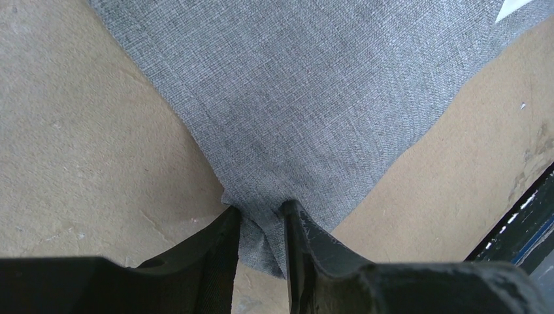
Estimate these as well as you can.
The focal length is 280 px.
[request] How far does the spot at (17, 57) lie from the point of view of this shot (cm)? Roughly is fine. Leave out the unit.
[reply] 10
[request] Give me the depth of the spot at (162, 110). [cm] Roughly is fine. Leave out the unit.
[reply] 12
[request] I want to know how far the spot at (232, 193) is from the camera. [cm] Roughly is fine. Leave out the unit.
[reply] 13
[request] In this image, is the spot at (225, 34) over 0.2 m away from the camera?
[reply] no
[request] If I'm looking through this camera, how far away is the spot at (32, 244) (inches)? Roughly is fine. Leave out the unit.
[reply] 5
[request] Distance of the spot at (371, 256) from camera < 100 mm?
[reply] no
